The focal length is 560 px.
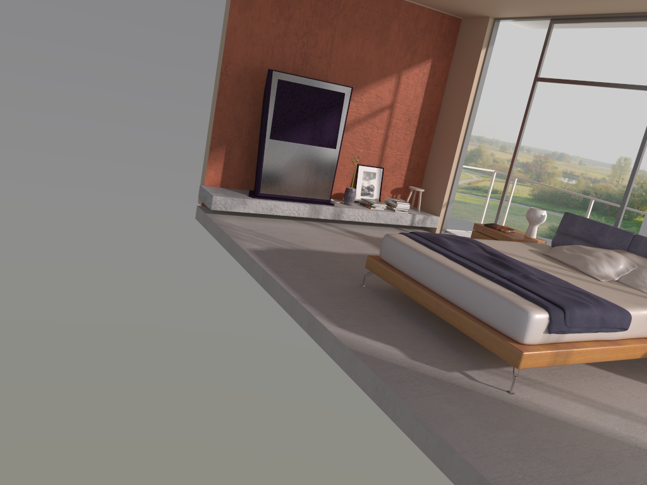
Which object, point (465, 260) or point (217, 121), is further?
point (217, 121)

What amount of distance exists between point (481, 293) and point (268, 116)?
12.7 feet

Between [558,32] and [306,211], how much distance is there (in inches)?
786

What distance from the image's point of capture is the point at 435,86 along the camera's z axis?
840 centimetres

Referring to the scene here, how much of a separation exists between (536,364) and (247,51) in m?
5.11

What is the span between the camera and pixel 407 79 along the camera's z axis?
8.15 meters

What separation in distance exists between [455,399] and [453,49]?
6.29 metres

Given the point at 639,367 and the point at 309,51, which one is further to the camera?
the point at 309,51

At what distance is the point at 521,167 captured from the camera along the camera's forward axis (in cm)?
2412

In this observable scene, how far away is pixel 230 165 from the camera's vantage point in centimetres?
732

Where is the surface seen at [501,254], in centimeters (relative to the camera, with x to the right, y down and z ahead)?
(163, 11, 511)

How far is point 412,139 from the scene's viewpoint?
8.52 meters

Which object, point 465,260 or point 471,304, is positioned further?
point 465,260

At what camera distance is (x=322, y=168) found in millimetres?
7436

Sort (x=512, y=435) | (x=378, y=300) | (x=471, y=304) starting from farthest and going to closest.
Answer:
(x=378, y=300) > (x=471, y=304) > (x=512, y=435)

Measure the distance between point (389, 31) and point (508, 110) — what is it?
1762 cm

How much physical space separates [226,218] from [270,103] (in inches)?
59.5

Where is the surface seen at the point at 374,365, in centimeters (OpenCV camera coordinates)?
(34, 83, 376)

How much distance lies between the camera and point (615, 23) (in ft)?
21.9

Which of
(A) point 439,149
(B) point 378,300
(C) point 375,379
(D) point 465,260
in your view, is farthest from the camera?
(A) point 439,149

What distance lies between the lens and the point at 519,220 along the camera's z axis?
2459cm

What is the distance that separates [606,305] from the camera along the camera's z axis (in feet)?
13.5

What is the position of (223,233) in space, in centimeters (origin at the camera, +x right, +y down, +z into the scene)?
(-112, -10, 633)
